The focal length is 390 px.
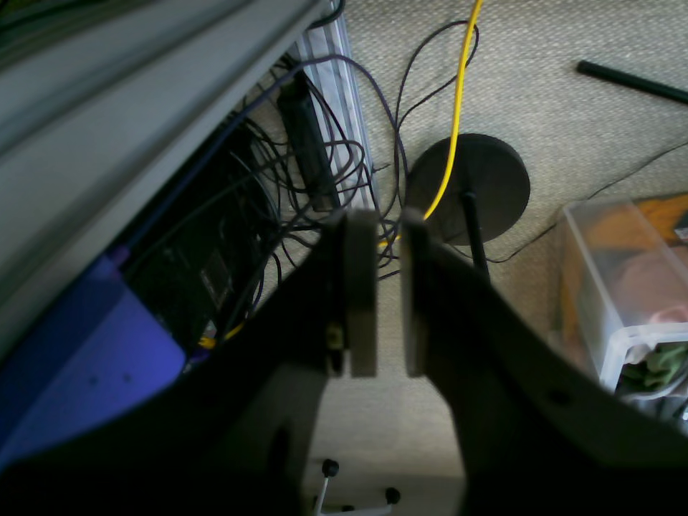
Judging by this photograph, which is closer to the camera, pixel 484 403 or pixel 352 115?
pixel 484 403

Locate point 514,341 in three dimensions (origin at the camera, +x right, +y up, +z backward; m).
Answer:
(0.030, -0.015, -0.067)

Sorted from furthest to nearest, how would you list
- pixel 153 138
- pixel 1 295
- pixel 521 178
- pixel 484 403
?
pixel 521 178
pixel 153 138
pixel 1 295
pixel 484 403

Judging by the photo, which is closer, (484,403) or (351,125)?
(484,403)

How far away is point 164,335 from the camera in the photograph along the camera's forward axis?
154mm

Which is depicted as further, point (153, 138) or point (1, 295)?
point (153, 138)

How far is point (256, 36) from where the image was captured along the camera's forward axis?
29.0cm

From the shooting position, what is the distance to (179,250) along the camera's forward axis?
0.521 m

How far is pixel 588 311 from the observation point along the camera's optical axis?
617mm

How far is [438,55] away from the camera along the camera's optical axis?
0.578 m

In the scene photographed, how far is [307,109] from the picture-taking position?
617mm

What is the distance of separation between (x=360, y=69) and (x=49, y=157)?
1.768 ft

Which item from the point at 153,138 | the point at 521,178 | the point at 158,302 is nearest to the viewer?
the point at 153,138

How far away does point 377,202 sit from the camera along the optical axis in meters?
0.752

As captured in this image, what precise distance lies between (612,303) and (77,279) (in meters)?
0.628

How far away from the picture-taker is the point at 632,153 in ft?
2.017

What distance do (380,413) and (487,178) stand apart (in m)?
0.926

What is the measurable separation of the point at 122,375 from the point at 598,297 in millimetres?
625

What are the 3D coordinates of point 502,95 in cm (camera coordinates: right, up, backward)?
(25.0, 25.7, -59.7)

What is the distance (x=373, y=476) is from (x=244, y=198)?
1.403 meters

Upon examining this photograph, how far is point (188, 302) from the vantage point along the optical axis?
53.7cm

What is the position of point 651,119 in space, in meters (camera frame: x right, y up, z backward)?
(0.492, 0.223, -0.577)

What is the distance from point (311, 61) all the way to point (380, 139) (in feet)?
0.542
